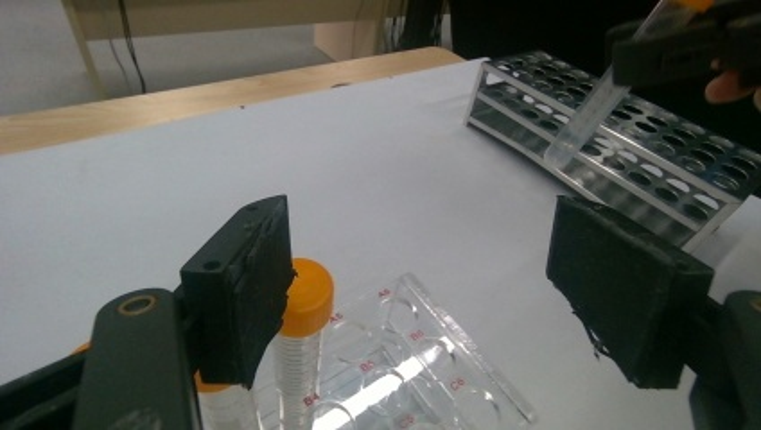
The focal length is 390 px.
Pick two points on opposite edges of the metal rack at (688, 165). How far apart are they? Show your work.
Physical size ≈ 24.2 cm
Edge pixels: (476, 86), (736, 208)
Size in pixels = √((736 − 476)² + (208 − 86)²) = 287 px
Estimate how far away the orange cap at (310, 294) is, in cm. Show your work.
Physical size ≈ 2.1 cm
Edge pixels: (303, 335), (316, 261)
Size in pixels = √((316 − 303)² + (335 − 261)²) = 75 px
Depth = focal length × physical size / size in pixels = 390 × 2.1 / 75 = 10.9 cm
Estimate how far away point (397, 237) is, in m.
0.300
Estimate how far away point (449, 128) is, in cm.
43.1
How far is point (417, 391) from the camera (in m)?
0.147
